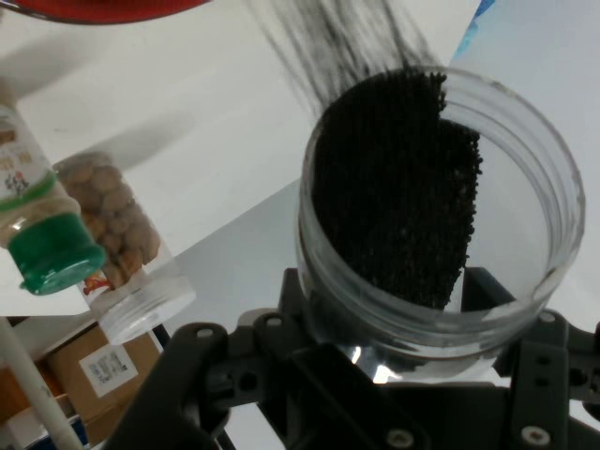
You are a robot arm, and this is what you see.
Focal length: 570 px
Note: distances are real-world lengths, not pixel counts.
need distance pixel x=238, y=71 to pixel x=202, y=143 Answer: 0.095 meters
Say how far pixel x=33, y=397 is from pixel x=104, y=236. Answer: 0.844 meters
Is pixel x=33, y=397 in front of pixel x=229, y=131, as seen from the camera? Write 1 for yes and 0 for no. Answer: 0
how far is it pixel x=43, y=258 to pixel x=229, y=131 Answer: 0.276 meters
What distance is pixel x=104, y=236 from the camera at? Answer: 0.374 meters
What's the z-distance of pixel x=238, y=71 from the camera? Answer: 0.412 meters
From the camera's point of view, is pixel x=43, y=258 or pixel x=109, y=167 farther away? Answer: pixel x=109, y=167
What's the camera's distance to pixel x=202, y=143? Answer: 0.488 meters
